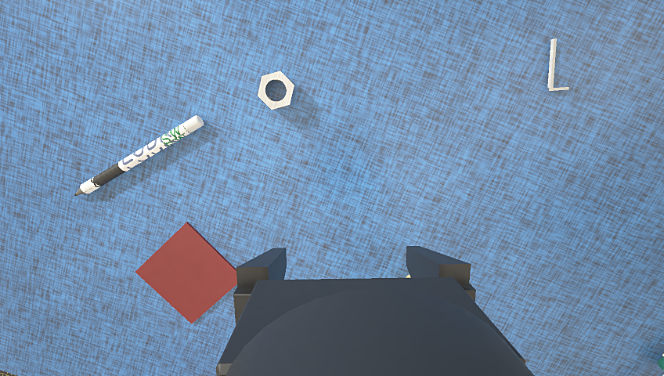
the nut at <266, 88> observed depth (centimetres) ... 23.1
depth to the hex key at <552, 70> (centimetres) ... 22.7
depth order the spot at pixel <301, 51> vs the tile at <189, 273> - farther ... tile at <189, 273>
the spot at pixel <9, 368> camera distance (centimetres) ... 30.3
the pen at <141, 155> range from camera (centimetres) ... 24.5
depth at the spot at pixel <499, 101> (centimetres) ... 23.6
front-most of the spot at pixel <639, 233>, the spot at pixel <120, 338> ... spot at pixel <639, 233>
depth reading for the spot at pixel <187, 32> (centimetres) ... 23.4
